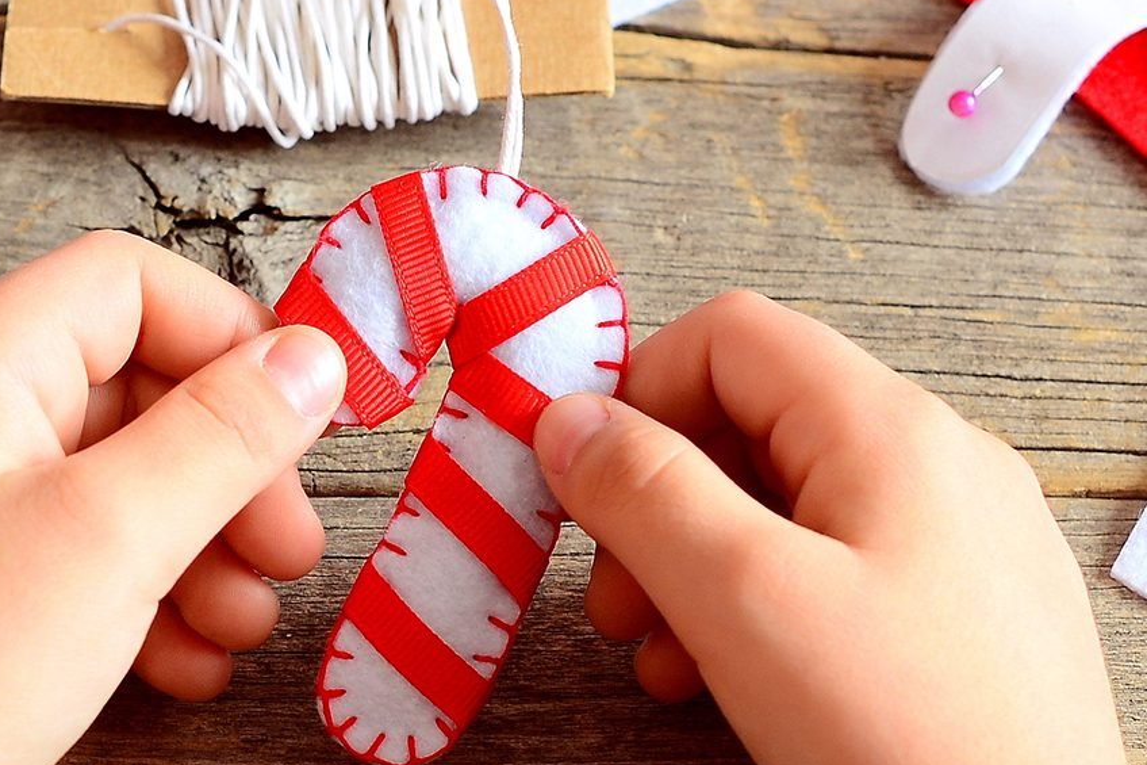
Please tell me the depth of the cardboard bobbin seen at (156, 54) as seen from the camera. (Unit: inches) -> ~16.2 inches.
